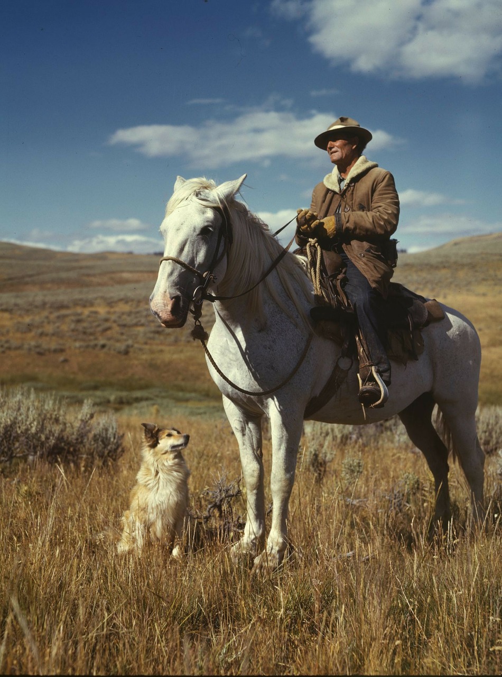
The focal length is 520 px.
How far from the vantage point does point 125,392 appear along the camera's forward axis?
80.9ft

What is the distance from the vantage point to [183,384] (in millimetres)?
27141

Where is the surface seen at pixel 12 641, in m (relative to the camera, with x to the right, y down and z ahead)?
(-1.15, 1.47, 2.51)

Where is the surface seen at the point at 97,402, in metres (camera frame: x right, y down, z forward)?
(-6.35, 2.63, 21.42)

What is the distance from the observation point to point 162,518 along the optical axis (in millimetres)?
4332

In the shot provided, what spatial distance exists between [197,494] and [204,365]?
24.8m

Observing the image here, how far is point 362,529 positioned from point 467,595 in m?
1.80

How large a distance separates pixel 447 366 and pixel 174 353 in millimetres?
28172

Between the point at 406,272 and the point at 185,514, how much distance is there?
56345 mm

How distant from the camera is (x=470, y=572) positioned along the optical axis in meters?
3.31

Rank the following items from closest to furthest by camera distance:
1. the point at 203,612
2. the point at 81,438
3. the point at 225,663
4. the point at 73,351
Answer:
1. the point at 225,663
2. the point at 203,612
3. the point at 81,438
4. the point at 73,351

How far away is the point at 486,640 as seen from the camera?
2750 mm

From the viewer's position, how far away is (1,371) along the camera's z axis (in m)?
26.6

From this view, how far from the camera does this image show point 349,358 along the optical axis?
4.20m

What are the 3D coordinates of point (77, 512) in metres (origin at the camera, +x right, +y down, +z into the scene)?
(-1.55, 1.55, 4.63)

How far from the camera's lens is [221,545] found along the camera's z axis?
4055 millimetres

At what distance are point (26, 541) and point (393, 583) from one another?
2727 millimetres

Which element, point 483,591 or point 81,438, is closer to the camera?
point 483,591

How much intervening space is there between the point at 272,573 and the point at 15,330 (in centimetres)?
3735

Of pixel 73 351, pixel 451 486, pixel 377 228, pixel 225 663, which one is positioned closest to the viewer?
pixel 225 663

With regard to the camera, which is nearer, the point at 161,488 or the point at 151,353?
the point at 161,488

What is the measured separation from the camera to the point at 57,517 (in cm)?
446

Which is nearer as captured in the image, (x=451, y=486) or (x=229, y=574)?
(x=229, y=574)
